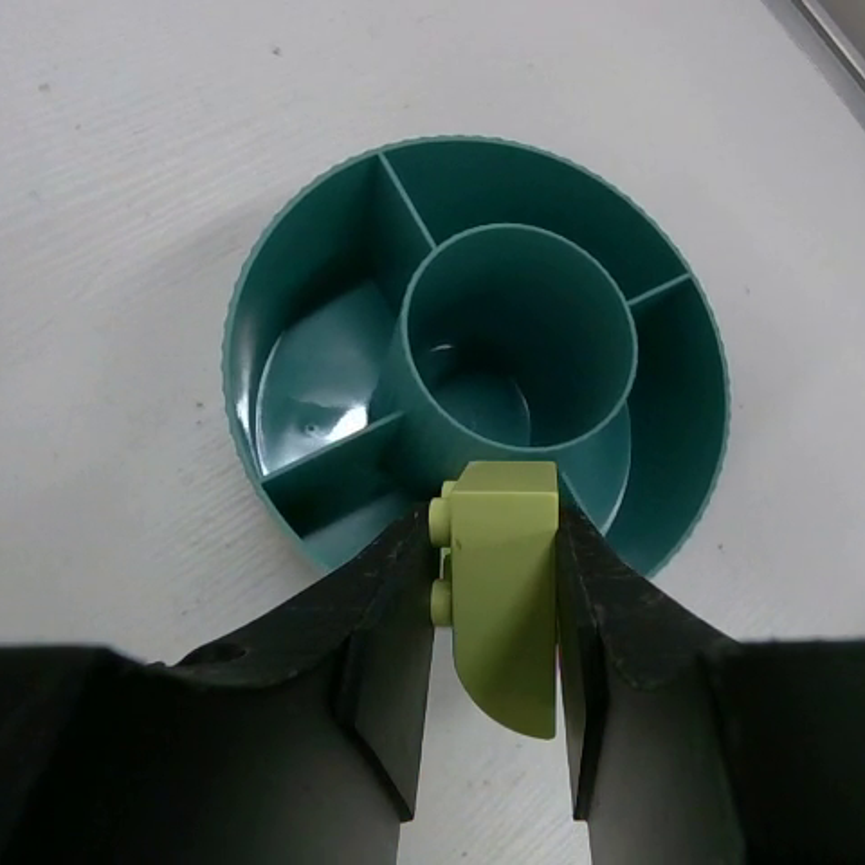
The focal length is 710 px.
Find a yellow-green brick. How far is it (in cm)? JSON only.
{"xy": [507, 624], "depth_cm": 13.0}
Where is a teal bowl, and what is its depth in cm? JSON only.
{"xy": [249, 307], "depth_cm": 19.8}
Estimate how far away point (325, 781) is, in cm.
6.4
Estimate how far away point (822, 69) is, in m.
0.412
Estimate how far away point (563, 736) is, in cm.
27.5
